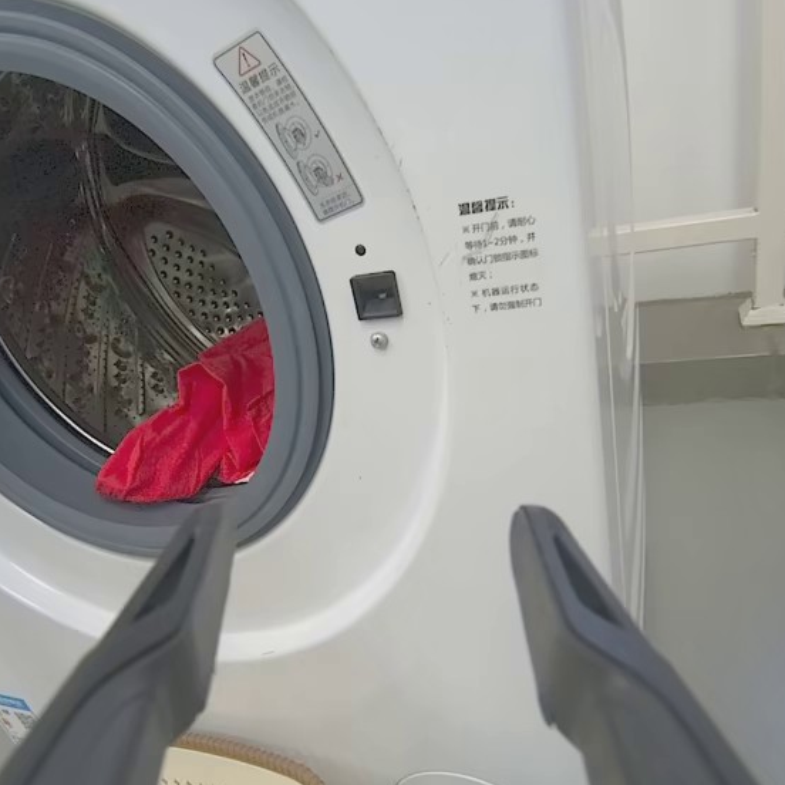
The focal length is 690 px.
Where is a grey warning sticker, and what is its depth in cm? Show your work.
Location: (253, 70)
Endpoints: (235, 42), (346, 211)
Apparent span = sqrt((346 - 235)**2 + (211 - 42)**2) = 202 px
Real span ~ 8.0 cm
Depth = focal length * real span / apparent span = 690 * 8.0 / 202 = 27.3 cm
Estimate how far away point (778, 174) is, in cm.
85.7
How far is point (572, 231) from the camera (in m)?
0.25
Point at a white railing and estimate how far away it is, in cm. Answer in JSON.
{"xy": [765, 231], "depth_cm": 89.2}
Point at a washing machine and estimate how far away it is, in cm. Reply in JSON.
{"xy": [39, 138], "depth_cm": 57.1}
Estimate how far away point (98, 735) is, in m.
0.06
